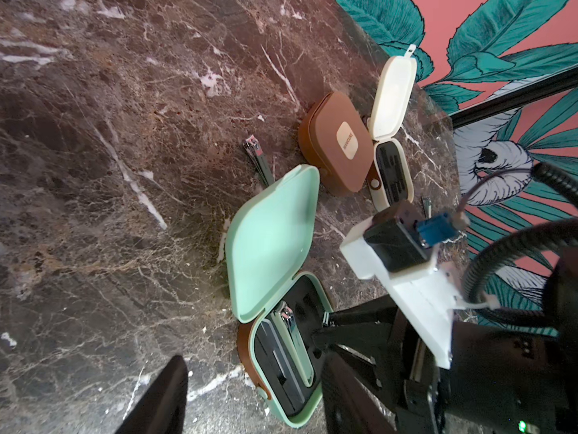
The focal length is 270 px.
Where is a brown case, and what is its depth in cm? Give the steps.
Position in the image: (332, 135)
Opposite edges: (312, 107), (363, 181)
Apparent size = sqrt((363 - 312)^2 + (181 - 107)^2) = 90 px
True size ≈ 11.1 cm
Depth = focal length * true size / apparent size = 270 * 11.1 / 90 = 33.3 cm
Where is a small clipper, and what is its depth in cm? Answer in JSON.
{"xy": [282, 316], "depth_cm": 25.0}
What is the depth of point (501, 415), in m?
0.152
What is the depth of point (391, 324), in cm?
19.6
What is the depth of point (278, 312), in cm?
24.8
